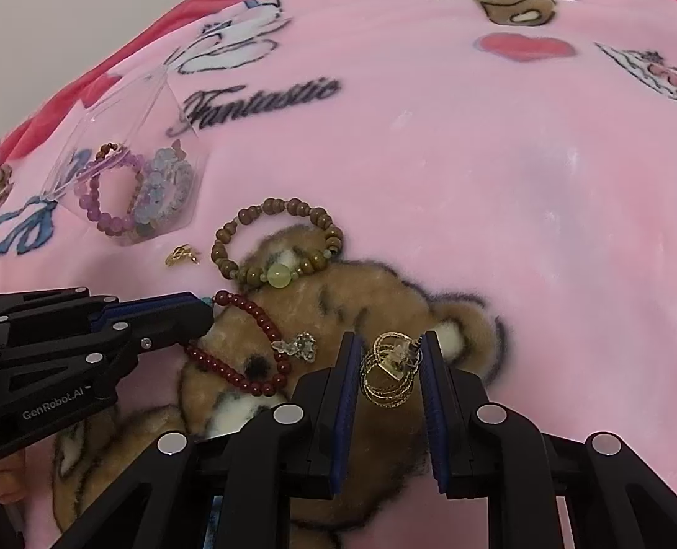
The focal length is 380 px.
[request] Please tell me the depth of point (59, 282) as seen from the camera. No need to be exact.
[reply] 234 mm
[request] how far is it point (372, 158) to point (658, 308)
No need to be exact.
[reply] 168 mm
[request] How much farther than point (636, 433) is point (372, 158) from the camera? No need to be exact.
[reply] 117 mm
